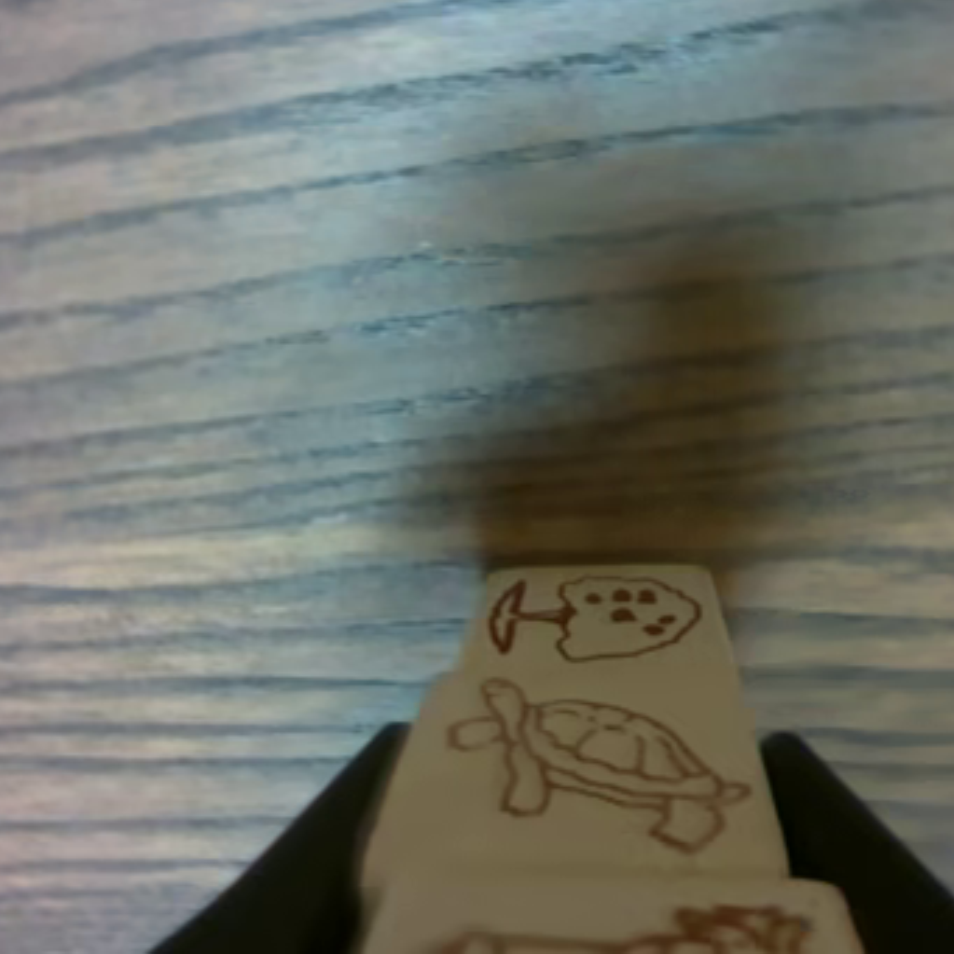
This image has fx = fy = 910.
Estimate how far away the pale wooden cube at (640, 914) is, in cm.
5.8
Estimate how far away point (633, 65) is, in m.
0.105
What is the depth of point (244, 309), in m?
0.112
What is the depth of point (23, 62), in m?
0.104
